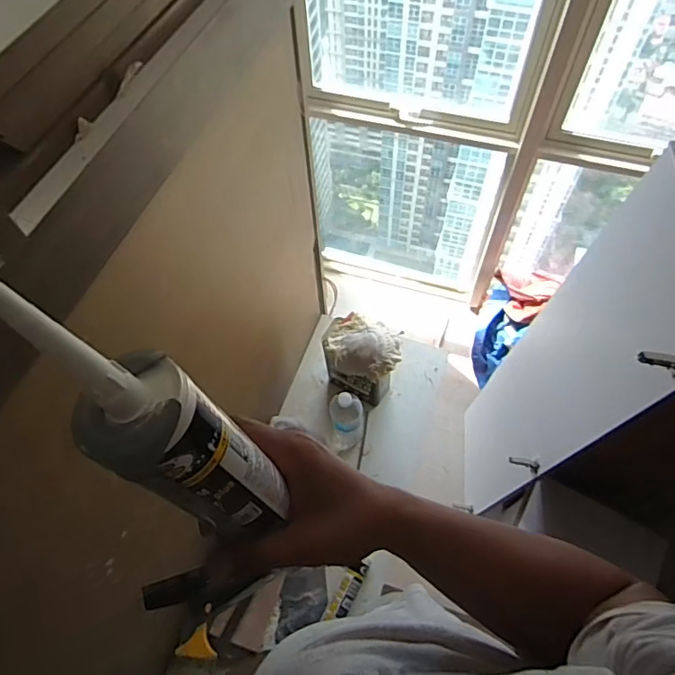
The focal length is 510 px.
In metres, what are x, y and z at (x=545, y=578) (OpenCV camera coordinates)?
(0.149, 0.173, 0.366)

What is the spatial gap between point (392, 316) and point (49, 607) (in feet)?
6.272

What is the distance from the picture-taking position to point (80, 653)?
34.38 inches

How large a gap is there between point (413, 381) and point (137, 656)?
0.884m

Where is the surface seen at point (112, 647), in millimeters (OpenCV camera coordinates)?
(-410, 566, 932)

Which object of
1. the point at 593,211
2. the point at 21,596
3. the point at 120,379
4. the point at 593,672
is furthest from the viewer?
the point at 593,211

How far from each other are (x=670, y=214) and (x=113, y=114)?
919mm

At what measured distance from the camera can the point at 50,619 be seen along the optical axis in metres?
0.827

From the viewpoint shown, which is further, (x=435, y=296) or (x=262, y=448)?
(x=435, y=296)

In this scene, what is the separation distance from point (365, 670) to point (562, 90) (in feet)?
5.198

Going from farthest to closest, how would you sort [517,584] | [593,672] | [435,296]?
1. [435,296]
2. [517,584]
3. [593,672]

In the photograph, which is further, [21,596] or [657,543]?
[657,543]

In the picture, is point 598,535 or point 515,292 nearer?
point 598,535

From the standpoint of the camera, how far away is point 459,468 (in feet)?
6.568

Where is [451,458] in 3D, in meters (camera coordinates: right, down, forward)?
(0.448, 0.477, 2.016)

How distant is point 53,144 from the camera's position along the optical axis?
38.5 centimetres

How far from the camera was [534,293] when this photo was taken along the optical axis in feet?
6.054

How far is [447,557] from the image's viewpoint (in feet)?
1.231

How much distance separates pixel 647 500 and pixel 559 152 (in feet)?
3.582

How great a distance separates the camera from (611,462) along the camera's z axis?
1.568 metres

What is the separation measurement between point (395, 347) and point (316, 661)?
834mm

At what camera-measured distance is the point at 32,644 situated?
796 mm

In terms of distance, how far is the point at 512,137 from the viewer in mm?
1644
